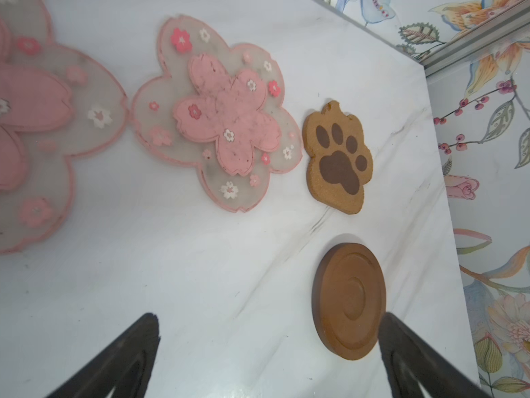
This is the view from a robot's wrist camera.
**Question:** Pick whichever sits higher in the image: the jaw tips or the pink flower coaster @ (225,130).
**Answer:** The pink flower coaster @ (225,130) is higher in the image.

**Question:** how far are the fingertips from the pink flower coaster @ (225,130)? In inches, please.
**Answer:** Around 5.9in, I'd say.

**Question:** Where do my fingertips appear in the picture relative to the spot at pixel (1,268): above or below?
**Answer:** In the picture, the fingertips are below the spot at pixel (1,268).

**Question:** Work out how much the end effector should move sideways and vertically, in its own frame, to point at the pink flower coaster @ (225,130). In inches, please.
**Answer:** Go 1.3in left and 1.9in up.

